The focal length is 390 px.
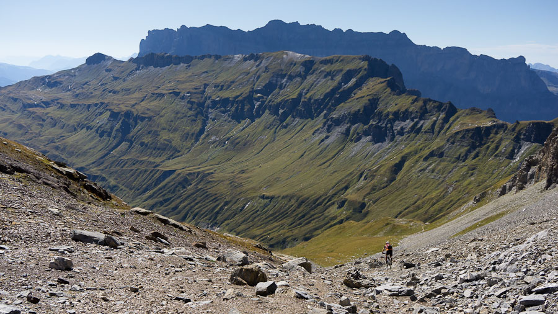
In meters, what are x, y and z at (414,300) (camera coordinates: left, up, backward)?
(-9.69, -10.27, -27.67)

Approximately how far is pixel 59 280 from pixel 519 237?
40.4 m

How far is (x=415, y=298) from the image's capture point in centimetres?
2780

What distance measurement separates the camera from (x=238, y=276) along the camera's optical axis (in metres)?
27.1

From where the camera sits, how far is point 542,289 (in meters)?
20.5

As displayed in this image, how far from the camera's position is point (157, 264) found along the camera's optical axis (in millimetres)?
29344

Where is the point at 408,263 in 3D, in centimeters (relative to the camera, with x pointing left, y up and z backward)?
(-1531, -1260, -4581)

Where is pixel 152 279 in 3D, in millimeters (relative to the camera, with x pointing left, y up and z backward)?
(8207, -7965, -25156)

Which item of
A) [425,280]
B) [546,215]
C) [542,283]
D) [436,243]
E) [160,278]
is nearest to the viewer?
[542,283]

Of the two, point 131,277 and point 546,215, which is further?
point 546,215

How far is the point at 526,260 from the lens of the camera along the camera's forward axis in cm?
2733

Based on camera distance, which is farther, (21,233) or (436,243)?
(436,243)

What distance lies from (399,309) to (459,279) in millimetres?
6195

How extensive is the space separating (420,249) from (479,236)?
48.4ft

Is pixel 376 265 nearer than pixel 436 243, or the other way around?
pixel 376 265

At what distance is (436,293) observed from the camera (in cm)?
2770

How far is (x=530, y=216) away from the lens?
61562 mm

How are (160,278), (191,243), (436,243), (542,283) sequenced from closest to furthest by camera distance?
1. (542,283)
2. (160,278)
3. (191,243)
4. (436,243)

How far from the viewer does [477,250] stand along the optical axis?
40688 mm

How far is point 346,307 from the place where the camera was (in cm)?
2352

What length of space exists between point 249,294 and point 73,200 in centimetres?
3273

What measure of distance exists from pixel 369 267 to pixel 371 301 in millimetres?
26982

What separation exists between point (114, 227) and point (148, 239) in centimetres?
367
